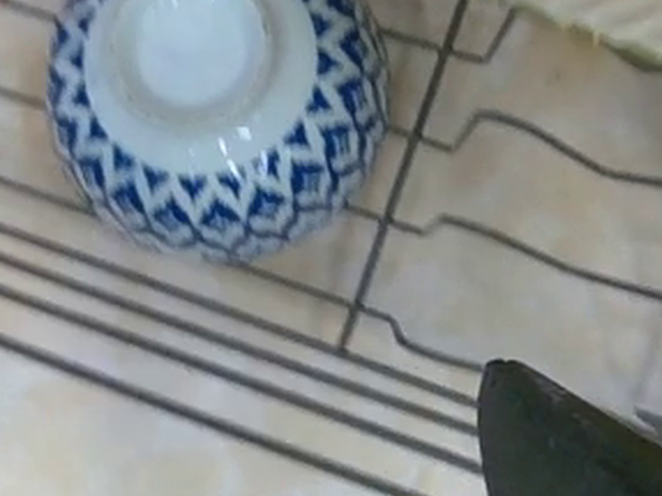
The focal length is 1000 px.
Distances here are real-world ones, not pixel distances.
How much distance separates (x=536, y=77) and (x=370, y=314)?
101 mm

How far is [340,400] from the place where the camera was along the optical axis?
1.172 ft

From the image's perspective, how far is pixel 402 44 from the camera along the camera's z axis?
0.361m

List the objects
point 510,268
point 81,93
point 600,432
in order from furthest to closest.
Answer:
point 510,268, point 81,93, point 600,432

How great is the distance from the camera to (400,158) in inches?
14.21

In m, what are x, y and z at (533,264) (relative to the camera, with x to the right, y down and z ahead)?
(0.069, 0.006, 0.358)

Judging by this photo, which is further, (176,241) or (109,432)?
(109,432)

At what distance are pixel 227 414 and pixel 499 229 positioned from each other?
0.117 m

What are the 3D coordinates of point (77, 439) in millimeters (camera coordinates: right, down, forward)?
(-94, 71, 359)

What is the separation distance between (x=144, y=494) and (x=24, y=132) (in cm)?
14.2

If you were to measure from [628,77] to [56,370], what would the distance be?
229 millimetres

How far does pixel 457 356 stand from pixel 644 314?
0.065 metres

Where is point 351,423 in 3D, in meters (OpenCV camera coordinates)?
(0.006, 0.062, 0.357)

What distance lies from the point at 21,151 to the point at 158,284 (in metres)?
0.073

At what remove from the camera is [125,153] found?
0.965 feet

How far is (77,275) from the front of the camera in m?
0.361

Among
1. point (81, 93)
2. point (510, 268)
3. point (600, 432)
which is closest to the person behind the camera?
point (600, 432)

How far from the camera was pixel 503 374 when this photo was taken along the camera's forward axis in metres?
0.143

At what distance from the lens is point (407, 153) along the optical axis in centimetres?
35.1

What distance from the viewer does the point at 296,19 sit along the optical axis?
11.54 inches

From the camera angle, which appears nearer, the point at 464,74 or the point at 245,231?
the point at 245,231

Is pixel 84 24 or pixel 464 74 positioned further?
pixel 464 74

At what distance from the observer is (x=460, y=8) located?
358 millimetres
